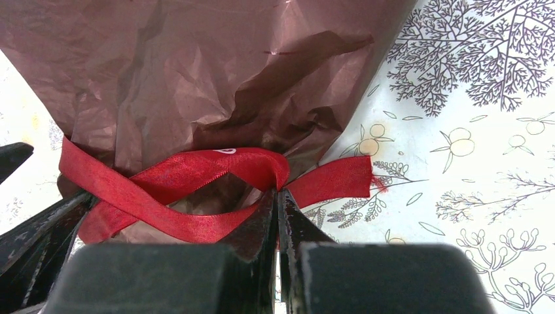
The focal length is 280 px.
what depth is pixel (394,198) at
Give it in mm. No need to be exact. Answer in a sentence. Pixel (394,198) has a depth from the camera of 165 millimeters.
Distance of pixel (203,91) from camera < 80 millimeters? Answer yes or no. no
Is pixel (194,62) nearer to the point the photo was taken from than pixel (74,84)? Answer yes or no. yes
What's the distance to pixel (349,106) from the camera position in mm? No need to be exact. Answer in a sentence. Measured from the camera, pixel (349,106) is 142 millimeters away.
